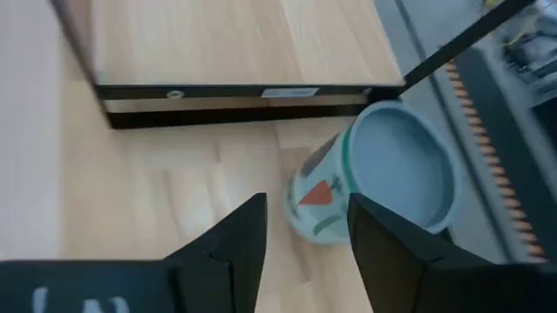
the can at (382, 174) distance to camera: 130 millimeters
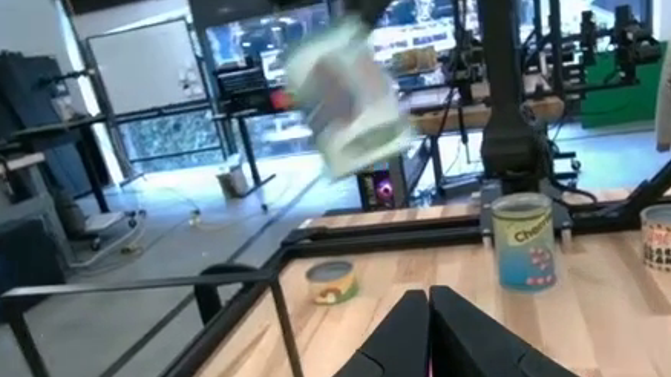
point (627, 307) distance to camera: 476 millimeters
